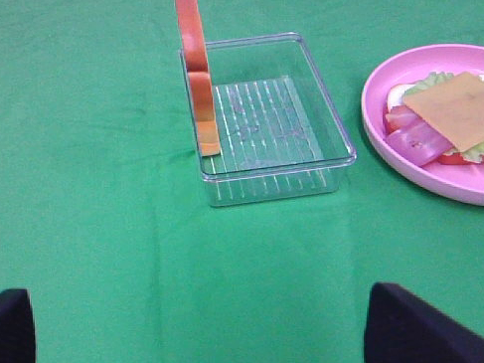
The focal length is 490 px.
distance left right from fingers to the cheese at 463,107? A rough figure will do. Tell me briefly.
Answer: I'd say 25 centimetres right.
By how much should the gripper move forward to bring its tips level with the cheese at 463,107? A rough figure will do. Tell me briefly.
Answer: Roughly 35 centimetres.
